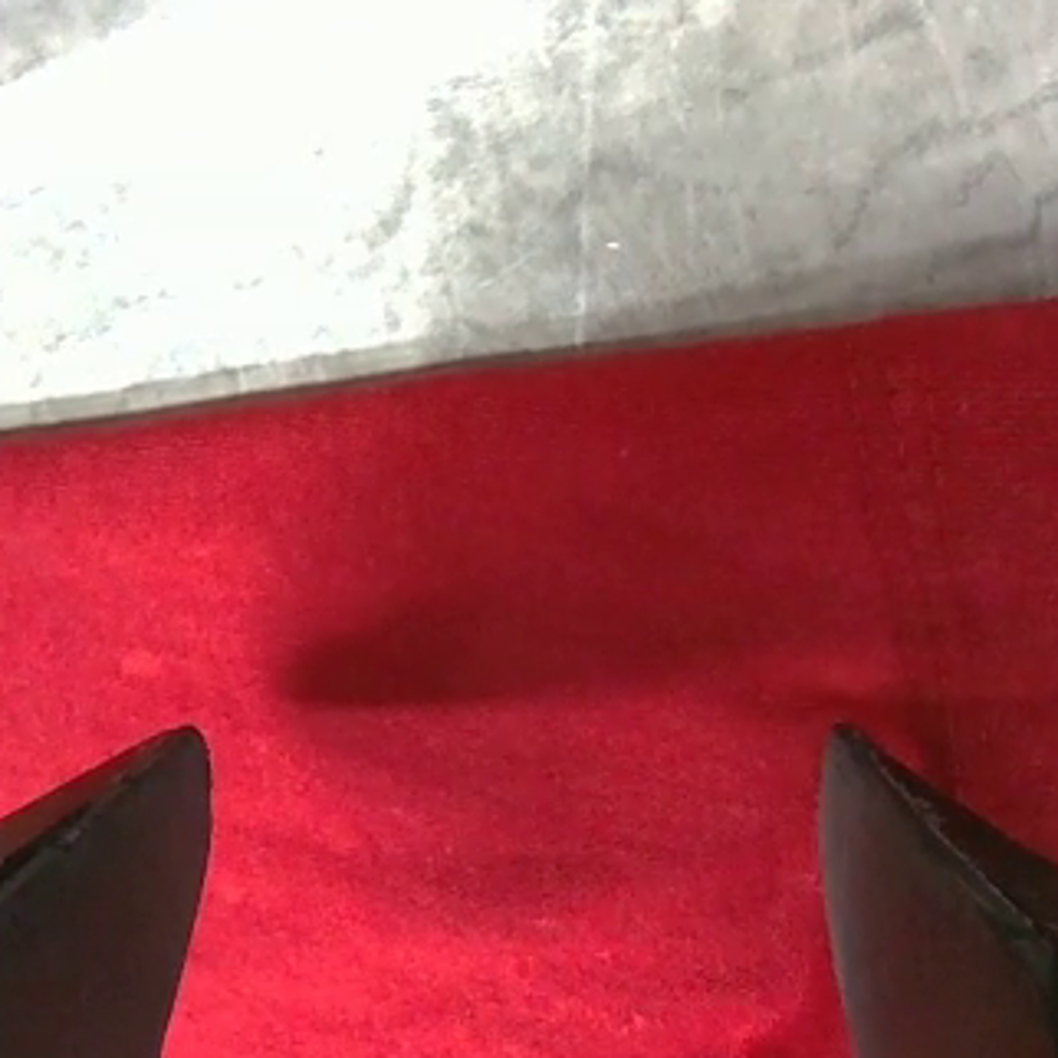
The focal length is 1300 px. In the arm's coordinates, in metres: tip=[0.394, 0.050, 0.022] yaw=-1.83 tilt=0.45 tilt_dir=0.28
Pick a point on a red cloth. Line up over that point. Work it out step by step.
Red cloth: pixel (517, 642)
Going straight down, the gripper lands at: (521, 742)
Offset right in the picture ~ 0.000 m
Offset up in the picture ~ 0.013 m
Picture right, in the arm's axes = (cos(yaw), sin(yaw)) = (cos(-1.83), sin(-1.83)) = (-0.256, -0.967)
Picture up, in the arm's axes = (-sin(yaw), cos(yaw)) = (0.967, -0.256)
Move = offset right * picture right + offset up * picture up = 0.000 * (-0.256, -0.967) + 0.013 * (0.967, -0.256) = (0.013, -0.003) m
Goal = tip + move = (0.394, 0.050) + (0.013, -0.003) = (0.407, 0.047) m
Distance to move = sqrt(0.013**2 + (-0.003)**2) = 0.013 m
Lined up before the move (within 0.02 m)? 0.013 < 0.02, so yes
